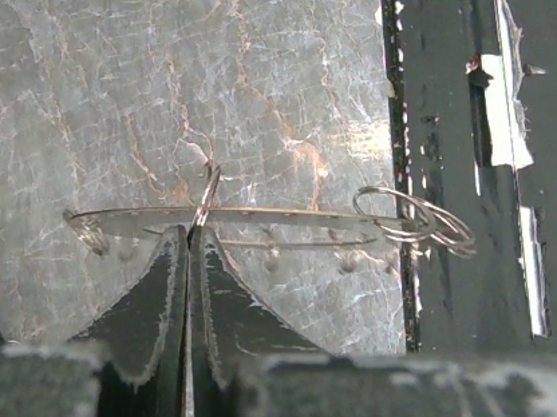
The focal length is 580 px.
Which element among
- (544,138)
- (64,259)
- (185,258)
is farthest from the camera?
(64,259)

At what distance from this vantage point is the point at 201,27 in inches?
15.43

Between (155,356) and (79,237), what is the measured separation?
329mm

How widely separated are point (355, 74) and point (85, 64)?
0.190m

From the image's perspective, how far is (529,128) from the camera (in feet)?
1.178

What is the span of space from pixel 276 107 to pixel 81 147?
0.455 feet

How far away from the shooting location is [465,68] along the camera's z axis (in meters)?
0.371

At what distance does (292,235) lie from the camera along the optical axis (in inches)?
14.48

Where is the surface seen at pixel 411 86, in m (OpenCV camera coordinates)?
(0.082, -0.077, 0.372)

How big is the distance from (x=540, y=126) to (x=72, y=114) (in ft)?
0.984

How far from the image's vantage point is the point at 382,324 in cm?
35.6

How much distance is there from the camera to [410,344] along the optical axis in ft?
1.160

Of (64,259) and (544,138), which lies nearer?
(544,138)

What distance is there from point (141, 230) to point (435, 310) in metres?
0.187

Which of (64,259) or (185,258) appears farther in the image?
(64,259)

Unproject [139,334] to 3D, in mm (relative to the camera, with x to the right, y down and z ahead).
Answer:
(-20, 18, 83)

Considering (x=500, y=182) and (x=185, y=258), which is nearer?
(x=185, y=258)

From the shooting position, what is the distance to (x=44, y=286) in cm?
37.9

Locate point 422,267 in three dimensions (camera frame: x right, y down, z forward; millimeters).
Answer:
(82, 34, 357)

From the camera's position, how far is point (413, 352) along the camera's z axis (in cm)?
35.3

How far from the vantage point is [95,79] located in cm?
39.5

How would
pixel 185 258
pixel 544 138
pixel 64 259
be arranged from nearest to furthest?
pixel 185 258 < pixel 544 138 < pixel 64 259

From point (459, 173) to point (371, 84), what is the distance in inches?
2.99
